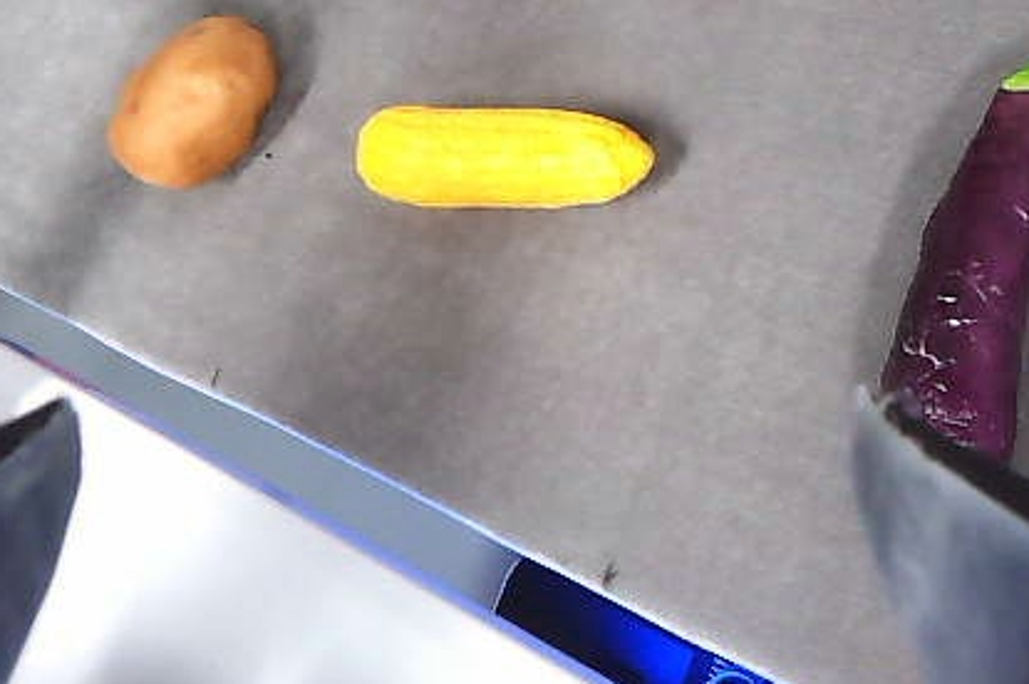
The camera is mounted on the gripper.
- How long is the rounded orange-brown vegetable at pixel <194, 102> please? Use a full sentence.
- Measured end to end, the rounded orange-brown vegetable at pixel <194, 102> is approximately 0.09 m.
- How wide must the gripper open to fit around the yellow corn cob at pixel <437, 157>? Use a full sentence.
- The true width of the yellow corn cob at pixel <437, 157> is 0.04 m.
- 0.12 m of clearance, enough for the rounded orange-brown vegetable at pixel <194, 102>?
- Yes
